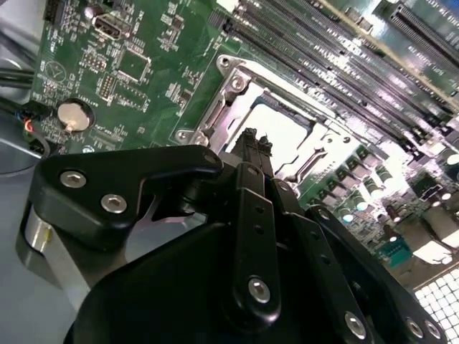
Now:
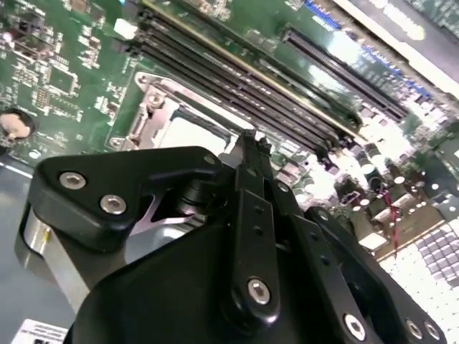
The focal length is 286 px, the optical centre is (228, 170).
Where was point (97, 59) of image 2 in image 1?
[178, 40]
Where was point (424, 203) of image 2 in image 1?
out of view
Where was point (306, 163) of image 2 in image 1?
[386, 155]
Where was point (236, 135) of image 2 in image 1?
[318, 125]
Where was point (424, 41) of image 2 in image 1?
out of view
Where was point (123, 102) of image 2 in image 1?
[198, 89]
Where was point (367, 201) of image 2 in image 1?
[449, 196]
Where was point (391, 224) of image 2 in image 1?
out of view
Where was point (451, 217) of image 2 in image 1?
out of view
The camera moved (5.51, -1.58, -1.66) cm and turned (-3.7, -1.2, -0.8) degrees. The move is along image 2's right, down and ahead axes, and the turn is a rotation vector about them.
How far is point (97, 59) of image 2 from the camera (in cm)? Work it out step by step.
In image 1: (178, 40)
Lens distortion: small
With the camera's turn undone = (178, 40) rotated by (3.7, 1.2, 0.8) degrees = (185, 17)
Parallax in x = 185 - 97 = 88 px
Pixels from centre = 185 - 228 = -43 px
Depth = (focal length · move right - pixels from centre · move ahead) / parallax = (286 · 5.51 - (-43) · (-1.66)) / 88 = (1575.86 - 71.38) / 88 = 1504.48 / 88 = 17.1 cm
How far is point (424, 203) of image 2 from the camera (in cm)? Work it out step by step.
In image 1: out of view, so can't triangulate
Depth ≈ 20.1 cm
